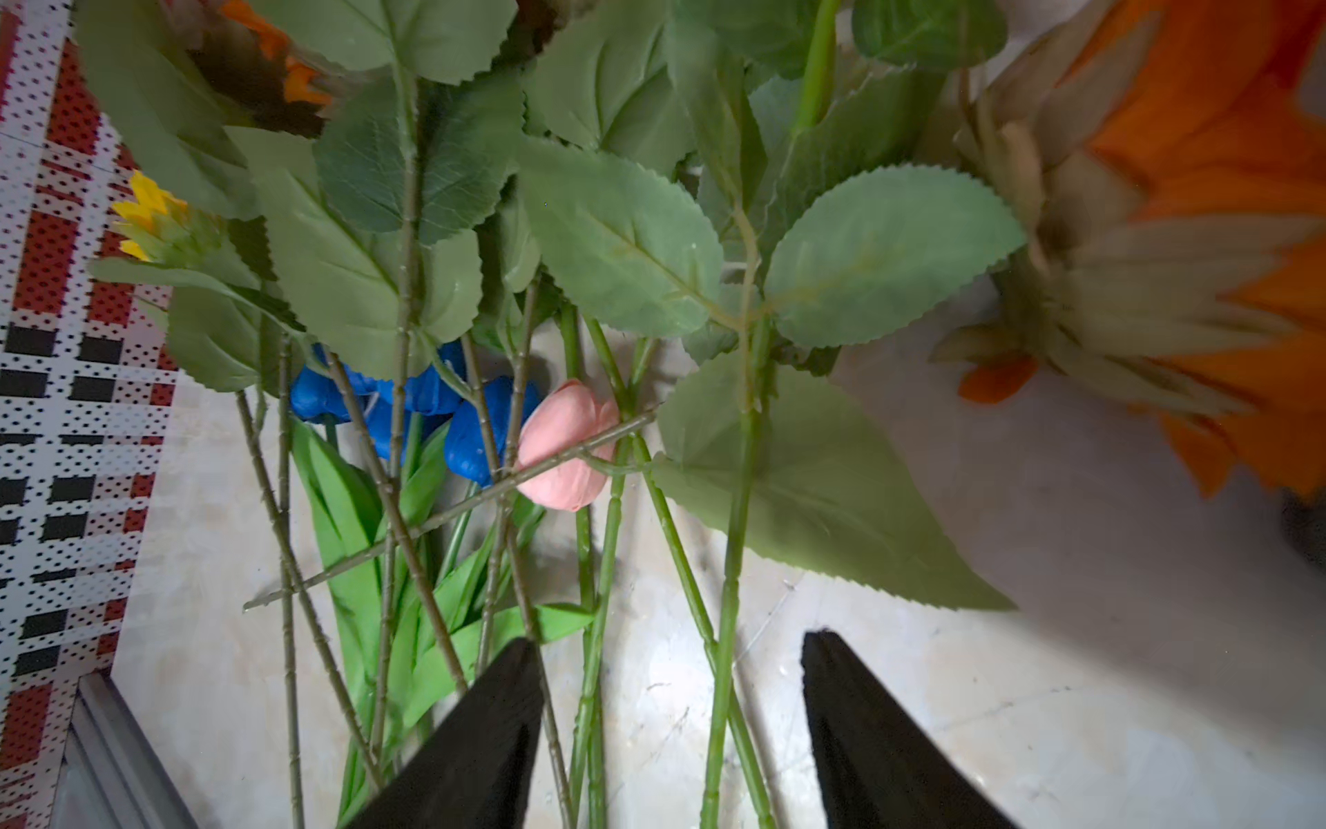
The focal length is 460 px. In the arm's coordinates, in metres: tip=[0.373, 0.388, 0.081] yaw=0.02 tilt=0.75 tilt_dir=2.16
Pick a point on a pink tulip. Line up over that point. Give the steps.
Pink tulip: at (560, 416)
Going straight down, the gripper lands at: (763, 598)
Gap right in the image: about -0.059 m
Gap up in the image: about 0.056 m
Image right, in the arm's axes = (cos(yaw), sin(yaw)) = (cos(0.02), sin(0.02)) = (1.000, 0.020)
Image up, in the arm's axes = (-sin(yaw), cos(yaw)) = (-0.020, 1.000)
Move = gap right * image right + gap up * image up = -0.059 * (1.000, 0.020) + 0.056 * (-0.020, 1.000) = (-0.060, 0.055) m
Target = tip + move = (0.373, 0.388) + (-0.060, 0.055) = (0.313, 0.443) m
Length of the move = sqrt((-0.060)^2 + 0.055^2) = 0.081 m
Lined up before moving (within 0.02 m)? 0.081 >= 0.02, so no
